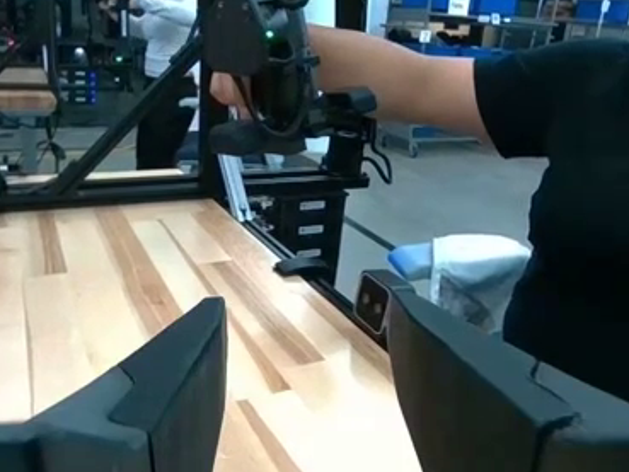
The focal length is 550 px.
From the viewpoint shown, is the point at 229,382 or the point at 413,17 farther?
the point at 413,17

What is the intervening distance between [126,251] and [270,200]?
0.312m

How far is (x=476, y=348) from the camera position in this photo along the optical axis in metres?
0.082

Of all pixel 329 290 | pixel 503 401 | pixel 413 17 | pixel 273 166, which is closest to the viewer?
pixel 503 401

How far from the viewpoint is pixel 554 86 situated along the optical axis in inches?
22.16

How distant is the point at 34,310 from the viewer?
477 mm

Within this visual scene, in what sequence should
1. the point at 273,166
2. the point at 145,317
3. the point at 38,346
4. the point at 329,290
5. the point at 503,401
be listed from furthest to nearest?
the point at 273,166 > the point at 329,290 > the point at 145,317 > the point at 38,346 > the point at 503,401

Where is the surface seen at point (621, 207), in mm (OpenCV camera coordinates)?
(263, -25, 500)

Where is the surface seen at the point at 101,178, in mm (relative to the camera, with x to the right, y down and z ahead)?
(-323, -88, 807)

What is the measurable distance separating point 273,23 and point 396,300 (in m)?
0.341

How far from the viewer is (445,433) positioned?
0.084 m

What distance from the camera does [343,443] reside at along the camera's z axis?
0.366 m

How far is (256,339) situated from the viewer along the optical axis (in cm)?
47.6

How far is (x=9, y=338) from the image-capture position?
43.2cm

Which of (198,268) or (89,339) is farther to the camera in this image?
(198,268)

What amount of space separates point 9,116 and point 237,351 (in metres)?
1.734

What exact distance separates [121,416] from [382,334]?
43.5 cm

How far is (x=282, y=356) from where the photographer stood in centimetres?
45.4

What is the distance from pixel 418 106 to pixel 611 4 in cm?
598.5

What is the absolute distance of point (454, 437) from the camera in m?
0.081

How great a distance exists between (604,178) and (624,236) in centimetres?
5.8

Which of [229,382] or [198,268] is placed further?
[198,268]

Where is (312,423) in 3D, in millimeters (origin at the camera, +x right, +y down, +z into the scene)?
(-2, 128, 381)
